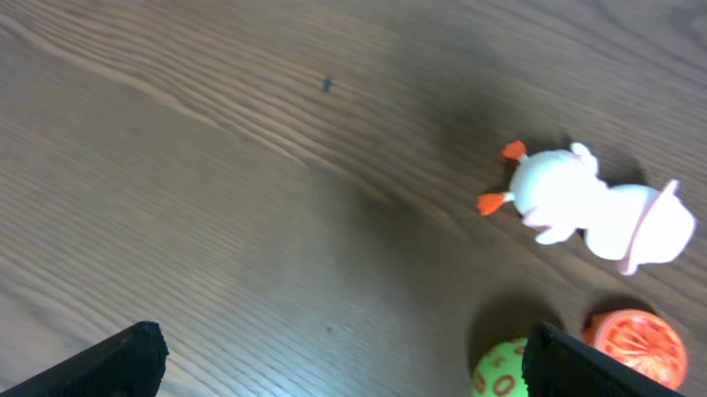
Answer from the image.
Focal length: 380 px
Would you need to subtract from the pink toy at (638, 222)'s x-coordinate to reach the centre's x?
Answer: Yes
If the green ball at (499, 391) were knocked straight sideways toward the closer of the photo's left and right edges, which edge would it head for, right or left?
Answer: Right
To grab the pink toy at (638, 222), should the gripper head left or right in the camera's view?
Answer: Right
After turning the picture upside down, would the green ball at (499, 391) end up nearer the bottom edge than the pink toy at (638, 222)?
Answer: No
